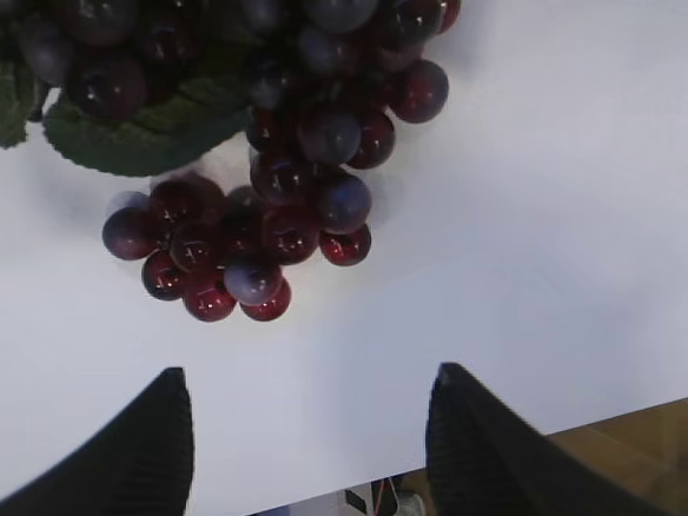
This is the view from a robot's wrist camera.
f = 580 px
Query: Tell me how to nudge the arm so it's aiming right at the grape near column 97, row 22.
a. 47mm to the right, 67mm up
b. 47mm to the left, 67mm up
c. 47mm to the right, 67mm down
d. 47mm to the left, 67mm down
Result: b. 47mm to the left, 67mm up
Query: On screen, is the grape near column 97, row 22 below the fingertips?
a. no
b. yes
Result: a. no
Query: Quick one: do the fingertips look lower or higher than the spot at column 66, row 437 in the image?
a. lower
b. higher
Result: b. higher
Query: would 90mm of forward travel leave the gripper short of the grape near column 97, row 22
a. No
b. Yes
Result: a. No
